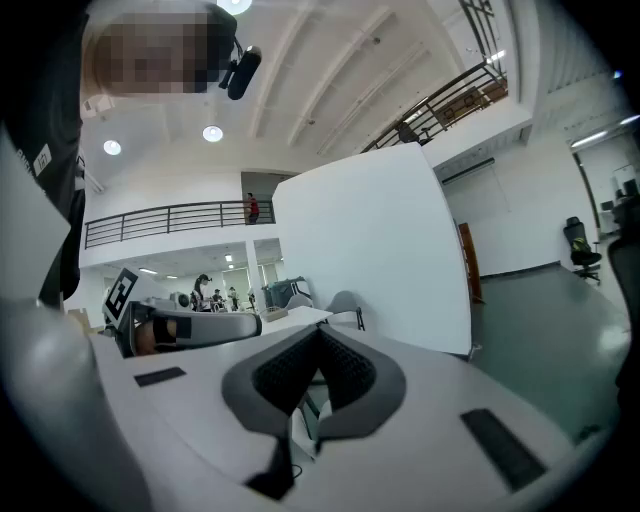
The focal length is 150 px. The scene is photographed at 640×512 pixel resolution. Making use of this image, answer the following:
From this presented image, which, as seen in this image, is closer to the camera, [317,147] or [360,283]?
[360,283]

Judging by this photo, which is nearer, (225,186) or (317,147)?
(225,186)

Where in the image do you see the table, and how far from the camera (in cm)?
(296,318), 131.9 cm

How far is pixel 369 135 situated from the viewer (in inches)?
196.09

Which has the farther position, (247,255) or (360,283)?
(247,255)

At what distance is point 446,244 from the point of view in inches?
39.83

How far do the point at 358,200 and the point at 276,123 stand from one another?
15.121 feet

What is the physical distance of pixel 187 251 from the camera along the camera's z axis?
128.10 inches

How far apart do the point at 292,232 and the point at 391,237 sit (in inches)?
93.59

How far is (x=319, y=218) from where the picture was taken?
2.435 metres

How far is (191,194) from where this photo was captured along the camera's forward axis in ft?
10.864

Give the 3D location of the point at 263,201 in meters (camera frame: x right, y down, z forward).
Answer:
(-1.766, -1.592, 4.330)

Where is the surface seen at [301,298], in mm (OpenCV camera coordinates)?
(-330, 761, 2466)

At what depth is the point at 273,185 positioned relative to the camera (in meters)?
4.843

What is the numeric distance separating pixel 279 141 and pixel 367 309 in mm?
6005

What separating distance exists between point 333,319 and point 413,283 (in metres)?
1.126

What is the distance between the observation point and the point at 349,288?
2.043 meters

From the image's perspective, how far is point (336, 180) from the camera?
6.500ft
